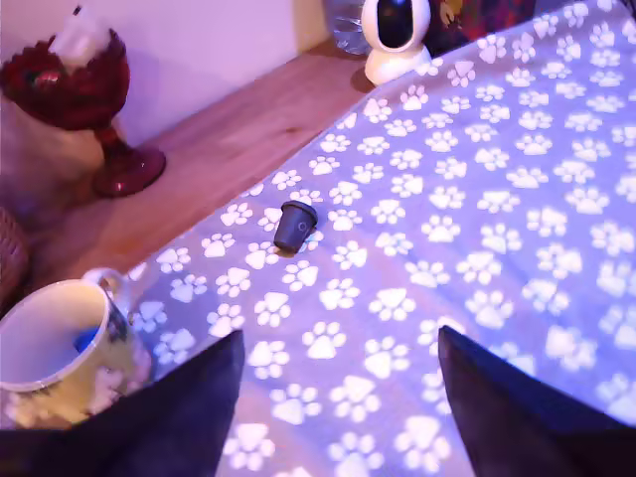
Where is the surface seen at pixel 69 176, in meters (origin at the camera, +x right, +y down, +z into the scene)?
(-0.309, -0.081, 0.553)

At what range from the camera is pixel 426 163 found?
45.5 cm

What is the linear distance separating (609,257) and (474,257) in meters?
0.096

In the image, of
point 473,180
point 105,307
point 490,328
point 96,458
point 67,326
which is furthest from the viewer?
point 473,180

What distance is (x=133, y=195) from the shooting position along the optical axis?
20.30 inches

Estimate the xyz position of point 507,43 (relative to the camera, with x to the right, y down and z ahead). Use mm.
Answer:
(213, -228, 515)

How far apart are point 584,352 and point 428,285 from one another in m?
0.112

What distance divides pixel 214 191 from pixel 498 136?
30.6 cm

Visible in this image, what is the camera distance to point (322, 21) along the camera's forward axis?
0.685m

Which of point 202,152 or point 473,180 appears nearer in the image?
point 473,180

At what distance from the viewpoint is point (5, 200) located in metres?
0.518

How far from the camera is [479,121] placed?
1.591ft

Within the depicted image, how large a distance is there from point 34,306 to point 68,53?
0.232 meters

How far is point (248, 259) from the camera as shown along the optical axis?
40.9cm

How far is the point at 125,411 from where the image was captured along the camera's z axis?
0.275ft

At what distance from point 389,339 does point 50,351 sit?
250 millimetres

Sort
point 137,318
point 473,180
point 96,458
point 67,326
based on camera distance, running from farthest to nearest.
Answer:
point 473,180 > point 137,318 > point 67,326 > point 96,458

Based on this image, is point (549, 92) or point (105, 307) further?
point (549, 92)

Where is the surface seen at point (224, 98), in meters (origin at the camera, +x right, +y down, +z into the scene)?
(-0.136, -0.202, 0.632)

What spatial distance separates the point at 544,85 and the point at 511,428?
51.9 centimetres

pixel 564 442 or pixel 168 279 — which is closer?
pixel 564 442

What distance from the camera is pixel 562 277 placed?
336 millimetres

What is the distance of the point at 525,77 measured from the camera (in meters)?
0.525
